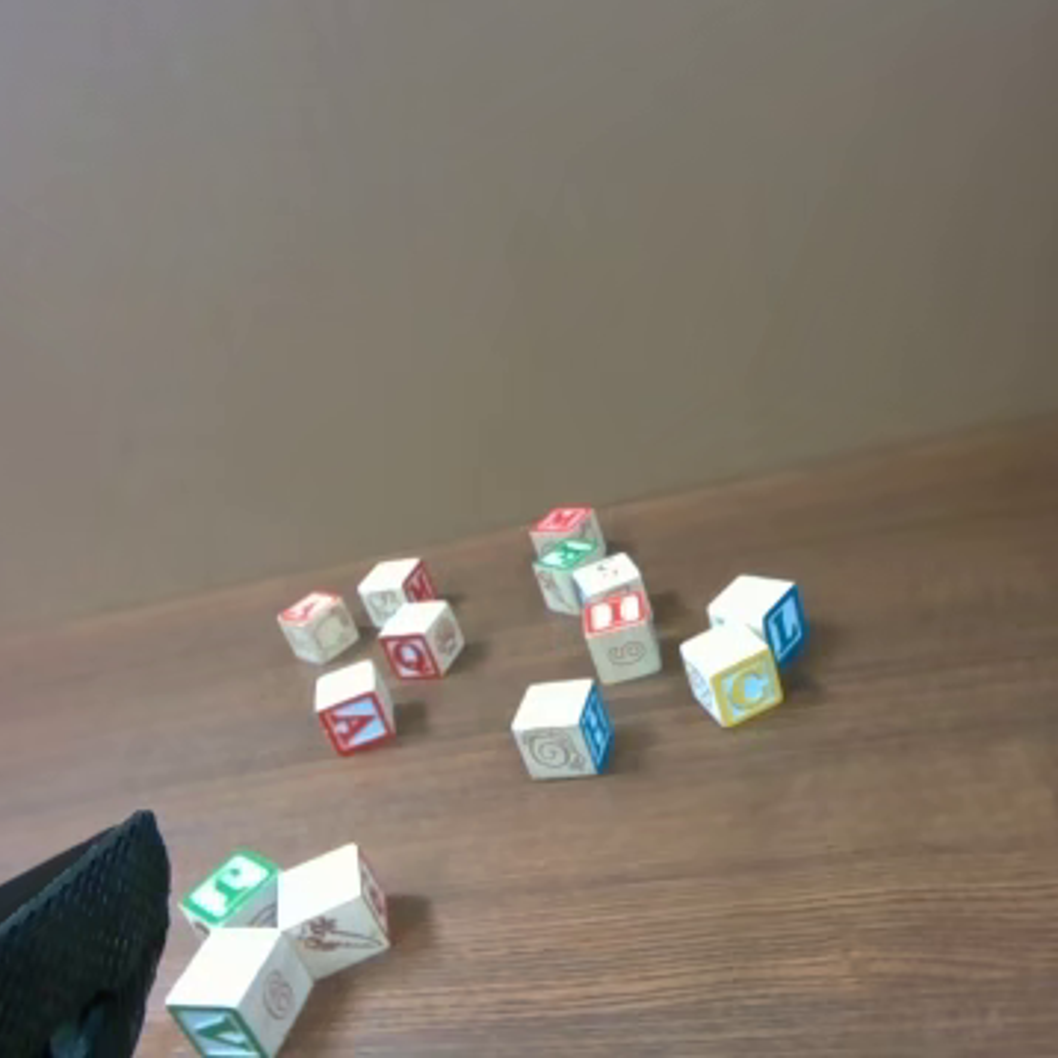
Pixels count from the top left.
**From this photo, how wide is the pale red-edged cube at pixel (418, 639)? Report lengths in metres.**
0.040 m

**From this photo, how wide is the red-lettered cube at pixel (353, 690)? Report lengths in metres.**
0.033 m

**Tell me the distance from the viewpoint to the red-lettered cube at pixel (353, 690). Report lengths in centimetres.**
46.0 cm

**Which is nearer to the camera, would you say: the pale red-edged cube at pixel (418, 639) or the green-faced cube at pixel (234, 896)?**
The green-faced cube

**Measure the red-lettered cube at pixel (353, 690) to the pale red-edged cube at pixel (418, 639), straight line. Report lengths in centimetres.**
5.1 cm

